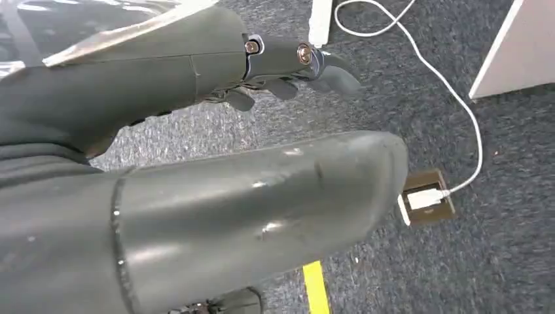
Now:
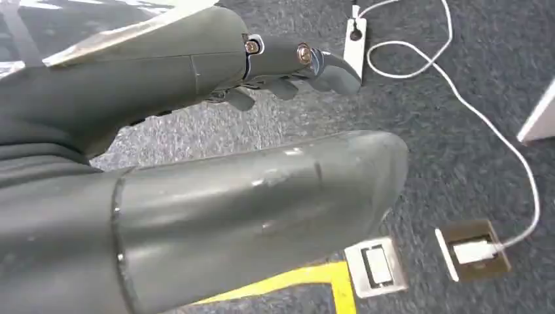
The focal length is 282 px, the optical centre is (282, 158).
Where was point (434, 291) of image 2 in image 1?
[388, 235]
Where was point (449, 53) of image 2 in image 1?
[412, 13]
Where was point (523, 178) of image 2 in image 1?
[471, 132]
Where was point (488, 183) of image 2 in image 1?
[441, 137]
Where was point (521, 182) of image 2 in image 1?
[469, 135]
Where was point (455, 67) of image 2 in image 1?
[417, 27]
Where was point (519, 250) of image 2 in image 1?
[463, 196]
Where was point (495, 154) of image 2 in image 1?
[448, 110]
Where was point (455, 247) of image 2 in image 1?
[409, 195]
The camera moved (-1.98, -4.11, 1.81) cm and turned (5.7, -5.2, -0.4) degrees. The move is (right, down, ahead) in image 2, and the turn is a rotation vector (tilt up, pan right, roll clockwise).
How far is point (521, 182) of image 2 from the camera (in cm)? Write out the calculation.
Match in image 1: (469, 135)
Lens distortion: small
Without the rotation = (469, 135) rotated by (-5.7, 5.2, 0.4) degrees = (508, 164)
Disparity in y = 164 - 182 = -18 px
Pixels from centre = 164 - 158 = 6 px
Depth = (focal length * move down - pixels from centre * move ahead) / disparity = (282 * (-4.11) - 6 * 1.81) / (-18) = (-1159.02 - 10.86) / (-18) = -1169.88 / (-18) = 65.0 cm
